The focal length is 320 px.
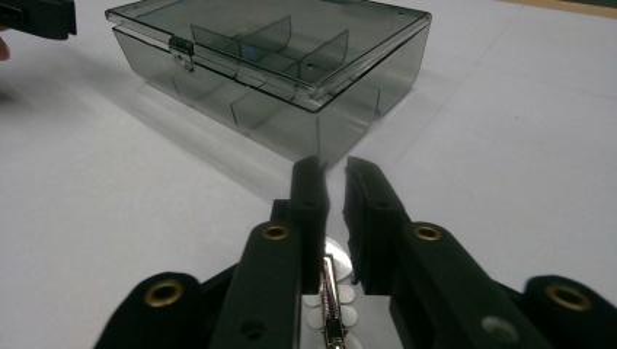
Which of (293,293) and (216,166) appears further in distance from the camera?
(216,166)

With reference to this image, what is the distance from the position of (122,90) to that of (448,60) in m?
0.260

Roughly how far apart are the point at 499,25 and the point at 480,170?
8.06 inches

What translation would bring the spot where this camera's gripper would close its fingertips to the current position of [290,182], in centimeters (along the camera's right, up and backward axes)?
(-1.8, 0.4, -5.7)

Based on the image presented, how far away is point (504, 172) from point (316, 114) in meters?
0.109

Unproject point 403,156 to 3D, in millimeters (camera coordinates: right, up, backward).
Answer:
(55, 11, -180)

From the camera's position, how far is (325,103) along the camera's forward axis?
14.0cm

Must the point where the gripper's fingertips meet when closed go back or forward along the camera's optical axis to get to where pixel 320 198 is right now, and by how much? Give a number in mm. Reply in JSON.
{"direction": "back", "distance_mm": 32}

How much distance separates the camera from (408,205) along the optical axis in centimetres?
15.5

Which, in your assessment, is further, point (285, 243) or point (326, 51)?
point (326, 51)

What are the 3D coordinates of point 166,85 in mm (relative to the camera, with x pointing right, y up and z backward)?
(-99, 64, -223)

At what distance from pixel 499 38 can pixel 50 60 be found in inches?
15.99

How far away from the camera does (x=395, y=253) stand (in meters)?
0.073

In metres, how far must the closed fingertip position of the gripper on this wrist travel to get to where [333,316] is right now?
0.045

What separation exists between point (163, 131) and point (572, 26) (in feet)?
1.174

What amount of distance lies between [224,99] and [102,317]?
11.9cm

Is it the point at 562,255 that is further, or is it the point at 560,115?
the point at 560,115

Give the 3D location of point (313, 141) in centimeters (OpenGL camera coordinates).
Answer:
(0.3, 1.6, -15.0)

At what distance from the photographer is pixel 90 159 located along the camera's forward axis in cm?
19.2

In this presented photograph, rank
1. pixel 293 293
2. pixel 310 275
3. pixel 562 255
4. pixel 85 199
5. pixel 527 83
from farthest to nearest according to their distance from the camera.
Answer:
pixel 527 83, pixel 85 199, pixel 562 255, pixel 310 275, pixel 293 293

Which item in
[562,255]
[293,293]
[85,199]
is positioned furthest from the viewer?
[85,199]

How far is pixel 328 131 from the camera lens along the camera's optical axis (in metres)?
0.152

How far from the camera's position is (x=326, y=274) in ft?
0.428

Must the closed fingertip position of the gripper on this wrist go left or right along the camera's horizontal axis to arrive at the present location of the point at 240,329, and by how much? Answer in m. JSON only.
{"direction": "left", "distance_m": 0.019}

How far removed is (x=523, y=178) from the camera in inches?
6.48

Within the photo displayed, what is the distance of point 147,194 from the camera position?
17.0 cm

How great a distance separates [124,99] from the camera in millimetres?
236
